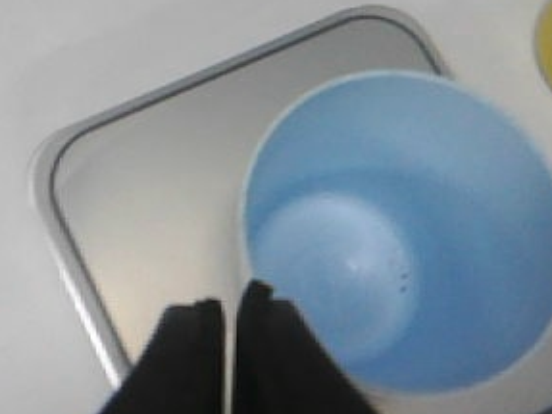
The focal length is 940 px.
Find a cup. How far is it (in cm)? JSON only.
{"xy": [404, 212], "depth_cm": 26.9}
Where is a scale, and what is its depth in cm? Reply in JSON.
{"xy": [139, 183], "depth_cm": 29.3}
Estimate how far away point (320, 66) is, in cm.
30.8
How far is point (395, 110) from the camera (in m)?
0.23
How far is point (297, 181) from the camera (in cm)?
27.1
